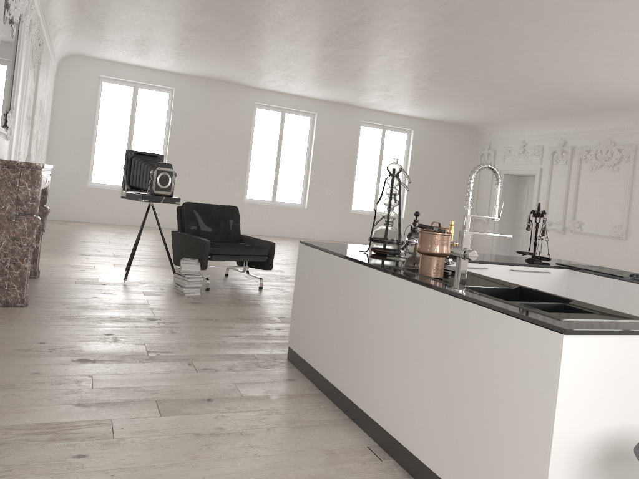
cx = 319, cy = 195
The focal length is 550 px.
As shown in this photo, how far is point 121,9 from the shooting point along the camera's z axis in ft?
28.8

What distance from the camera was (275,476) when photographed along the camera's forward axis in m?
2.39

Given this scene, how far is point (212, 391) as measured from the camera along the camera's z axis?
129 inches

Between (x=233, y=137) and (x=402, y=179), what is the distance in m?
5.29

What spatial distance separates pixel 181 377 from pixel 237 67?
377 inches

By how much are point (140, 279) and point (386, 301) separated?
4.49m

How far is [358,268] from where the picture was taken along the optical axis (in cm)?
320

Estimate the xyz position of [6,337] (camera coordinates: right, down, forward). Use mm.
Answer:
(-2195, 999, 3869)

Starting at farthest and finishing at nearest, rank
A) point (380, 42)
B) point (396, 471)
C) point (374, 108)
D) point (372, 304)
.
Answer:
point (374, 108), point (380, 42), point (372, 304), point (396, 471)

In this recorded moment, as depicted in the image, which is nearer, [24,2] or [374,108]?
[24,2]

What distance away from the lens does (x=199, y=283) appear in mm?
6081

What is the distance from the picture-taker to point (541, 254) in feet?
46.9

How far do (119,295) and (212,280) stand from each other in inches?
63.7

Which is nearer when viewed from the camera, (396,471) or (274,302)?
(396,471)

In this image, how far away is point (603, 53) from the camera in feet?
27.3

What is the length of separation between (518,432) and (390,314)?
0.96 metres

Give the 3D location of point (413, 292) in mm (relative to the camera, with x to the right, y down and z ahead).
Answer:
(453, 467, 2662)

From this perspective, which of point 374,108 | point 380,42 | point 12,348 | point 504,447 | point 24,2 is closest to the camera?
point 504,447

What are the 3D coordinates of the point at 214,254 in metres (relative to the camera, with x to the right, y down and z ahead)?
(-1.20, 0.67, 6.31)

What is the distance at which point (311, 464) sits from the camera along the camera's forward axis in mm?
2535

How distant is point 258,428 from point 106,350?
1516 mm

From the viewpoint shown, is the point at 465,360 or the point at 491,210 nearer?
the point at 465,360

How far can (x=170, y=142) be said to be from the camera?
13.6 m
